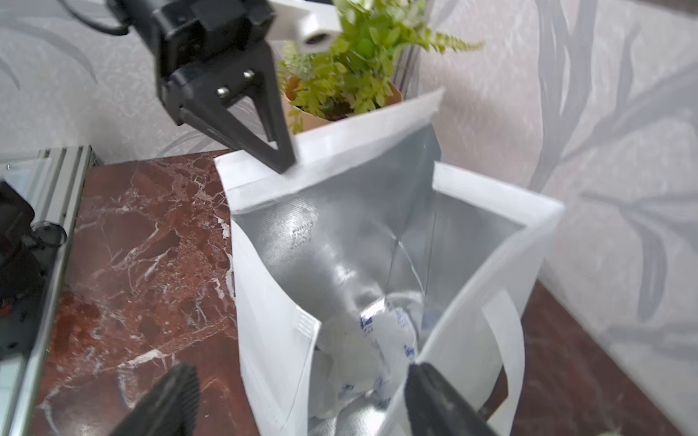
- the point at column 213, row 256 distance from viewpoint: 48 centimetres
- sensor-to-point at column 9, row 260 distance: 33 centimetres
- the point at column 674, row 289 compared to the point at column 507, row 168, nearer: the point at column 674, row 289
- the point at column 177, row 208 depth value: 52 centimetres
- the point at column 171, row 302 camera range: 42 centimetres
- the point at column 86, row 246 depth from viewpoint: 44 centimetres
